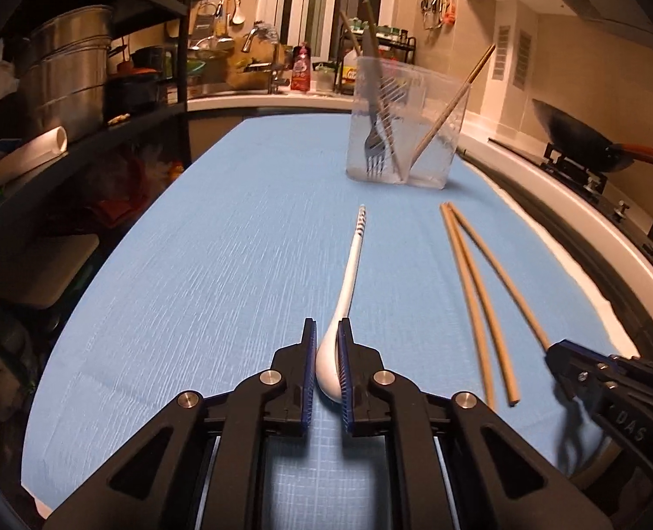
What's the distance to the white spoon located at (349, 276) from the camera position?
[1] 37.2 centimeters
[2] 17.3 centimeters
[2] 17.3 centimeters
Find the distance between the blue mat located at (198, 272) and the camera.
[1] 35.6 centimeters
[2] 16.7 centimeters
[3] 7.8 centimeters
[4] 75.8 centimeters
[2] 16.7 centimeters
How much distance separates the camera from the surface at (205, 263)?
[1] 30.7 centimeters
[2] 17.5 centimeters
[2] 17.5 centimeters
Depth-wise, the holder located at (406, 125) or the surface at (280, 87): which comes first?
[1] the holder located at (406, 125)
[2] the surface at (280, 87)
[1] the holder located at (406, 125)
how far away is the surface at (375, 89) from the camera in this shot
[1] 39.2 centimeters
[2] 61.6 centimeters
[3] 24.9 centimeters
[3] 24.9 centimeters
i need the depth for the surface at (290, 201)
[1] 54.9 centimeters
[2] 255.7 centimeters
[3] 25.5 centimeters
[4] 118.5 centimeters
[3] 25.5 centimeters
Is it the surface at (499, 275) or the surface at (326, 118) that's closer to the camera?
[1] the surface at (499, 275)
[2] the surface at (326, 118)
[1] the surface at (499, 275)
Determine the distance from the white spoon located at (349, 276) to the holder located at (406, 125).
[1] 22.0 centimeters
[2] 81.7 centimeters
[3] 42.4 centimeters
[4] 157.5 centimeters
[1] 22.0 centimeters
